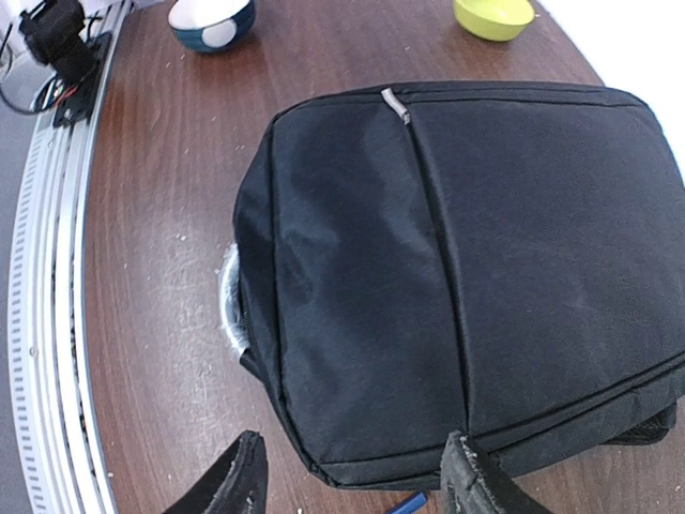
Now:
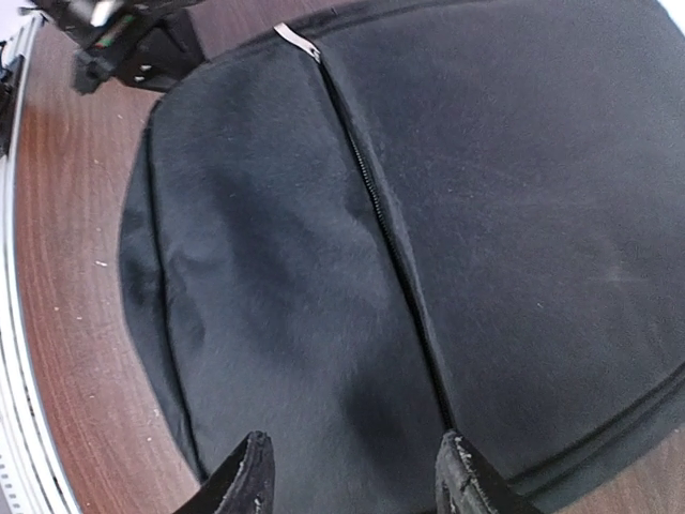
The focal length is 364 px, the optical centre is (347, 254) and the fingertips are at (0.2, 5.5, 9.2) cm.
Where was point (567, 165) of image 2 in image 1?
[559, 230]
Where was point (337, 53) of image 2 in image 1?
[423, 122]
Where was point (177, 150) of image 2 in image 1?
[297, 159]
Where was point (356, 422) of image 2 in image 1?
[406, 364]
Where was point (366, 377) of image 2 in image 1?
[416, 336]
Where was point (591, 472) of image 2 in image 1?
[551, 440]
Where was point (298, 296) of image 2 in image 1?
[378, 278]
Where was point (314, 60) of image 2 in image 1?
[403, 122]
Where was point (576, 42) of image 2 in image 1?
[583, 149]
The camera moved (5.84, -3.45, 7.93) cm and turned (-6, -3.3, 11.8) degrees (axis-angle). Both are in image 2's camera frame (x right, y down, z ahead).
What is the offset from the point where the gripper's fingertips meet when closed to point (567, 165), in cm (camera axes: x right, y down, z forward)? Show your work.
Match in image 1: (559, 230)
Lens distortion: large, but it mostly cancels out here
With the camera's turn undone = (559, 230) rotated by (6, 3.3, -11.8) degrees = (578, 142)
Disparity in y = 142 − 165 = -23 px
Pixels from centre = 142 − 254 = -112 px
Depth = (focal length × move down − pixels from centre × move ahead) / disparity = (364 × (-3.45) − (-112) × 7.93) / (-23) = (-1255.8 − (-888.16)) / (-23) = -367.64 / (-23) = 16.0 cm
Right of the camera ≈ 11.4 cm
Down from the camera ≈ -4.6 cm
From the fingertips = (right, down, depth) − fingertips = (11.4, -4.6, 16.0) − (0.2, 5.5, 9.2) = (11.2, -10.1, 6.8) cm
Between the fingers? no
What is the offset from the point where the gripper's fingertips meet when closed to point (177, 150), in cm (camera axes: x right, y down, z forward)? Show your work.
Match in image 1: (297, 159)
Lens distortion: too large to triangulate
Depth ≈ 18.8 cm
Right of the camera ≈ -9.8 cm
Down from the camera ≈ -6.0 cm
From the fingertips = (right, down, depth) − fingertips = (-9.8, -6.0, 18.8) − (0.2, 5.5, 9.2) = (-10.0, -11.5, 9.6) cm
Between the fingers? no
